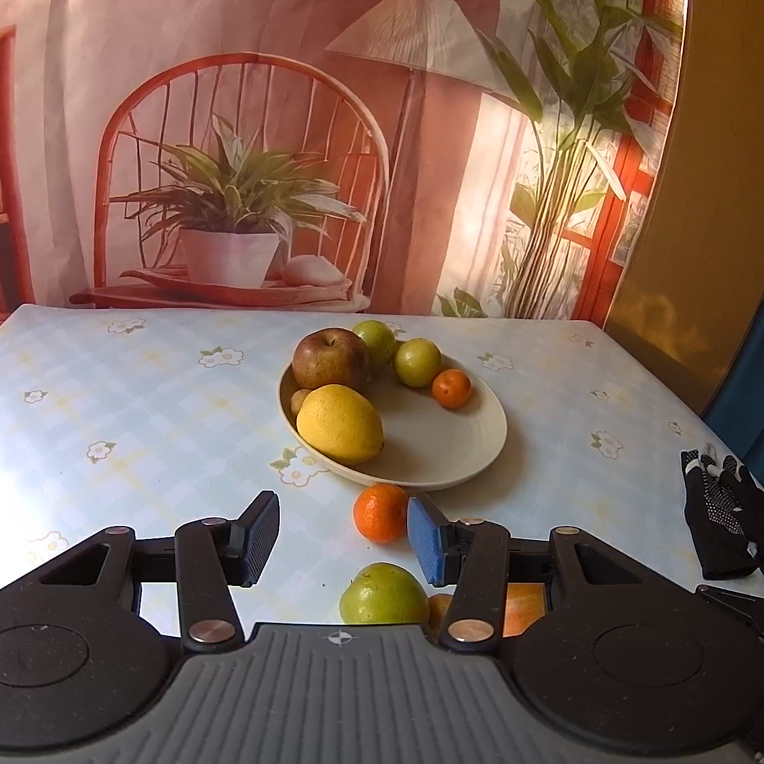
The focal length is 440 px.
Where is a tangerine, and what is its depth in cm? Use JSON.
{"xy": [380, 510], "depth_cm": 26.4}
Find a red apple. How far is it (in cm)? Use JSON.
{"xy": [328, 357], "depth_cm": 34.9}
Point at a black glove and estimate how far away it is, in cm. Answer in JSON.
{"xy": [703, 499], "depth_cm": 29.5}
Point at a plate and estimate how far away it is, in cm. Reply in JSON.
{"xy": [436, 449], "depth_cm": 35.3}
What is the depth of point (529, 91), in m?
0.481
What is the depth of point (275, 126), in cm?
47.7
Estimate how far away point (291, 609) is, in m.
0.234
